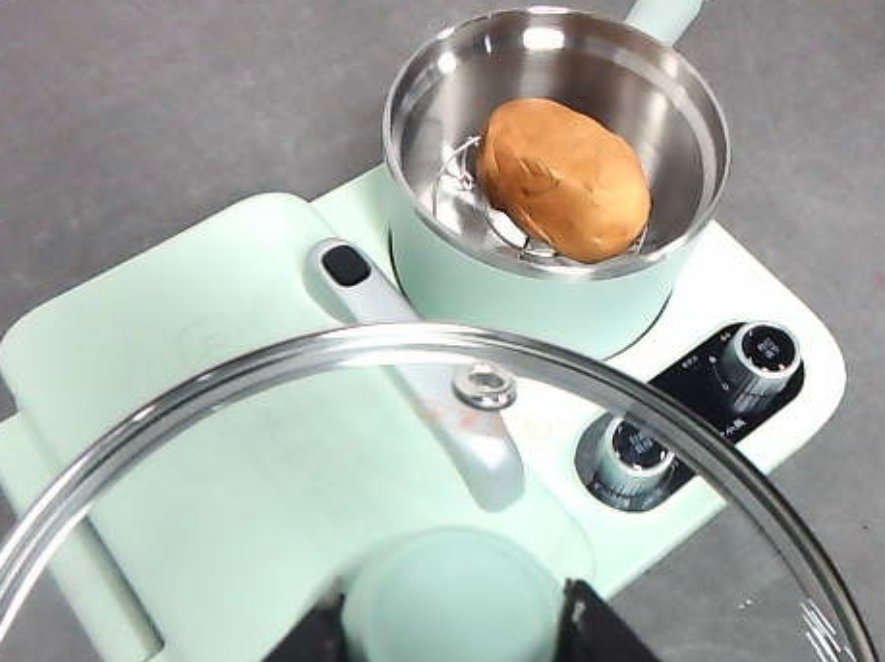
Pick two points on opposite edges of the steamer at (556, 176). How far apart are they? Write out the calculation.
Actual size ≈ 15.5 cm
Opposite edges: (390, 207), (728, 145)
Size in pixels = √((728 − 390)² + (207 − 145)²) = 344 px
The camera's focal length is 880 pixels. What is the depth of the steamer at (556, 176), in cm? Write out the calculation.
Distance = focal length × actual size / size in pixels = 880 × 15.5 / 344 = 39.7 cm
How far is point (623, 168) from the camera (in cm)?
39.9
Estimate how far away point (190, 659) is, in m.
0.342
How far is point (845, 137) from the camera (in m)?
0.591
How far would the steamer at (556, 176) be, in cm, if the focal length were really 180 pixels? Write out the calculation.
Distance = focal length × actual size / size in pixels = 180 × 15.5 / 344 = 8.1 cm
